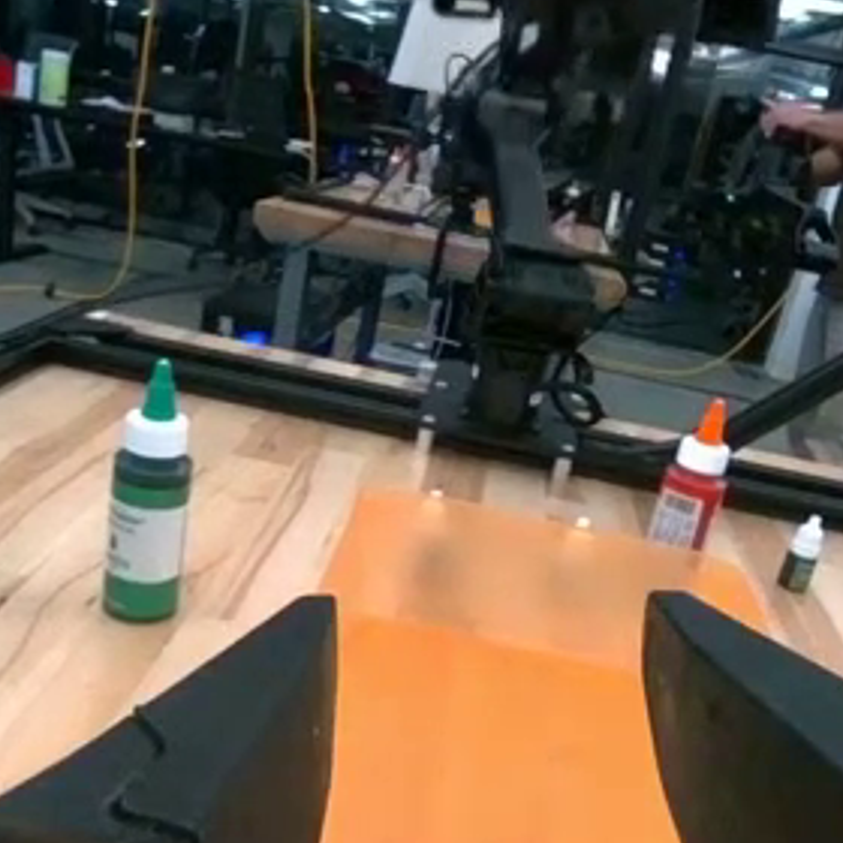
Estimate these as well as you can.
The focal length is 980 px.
1. To lose sight of the green bottle at (152, 462) as quickly as possible by panning, which way should the camera go, left or right?
A: right B: left
A
2. If the green bottle at (152, 462) were pushed to the left in the image, would it end up nearer the photo's centre?
A: yes B: no
B
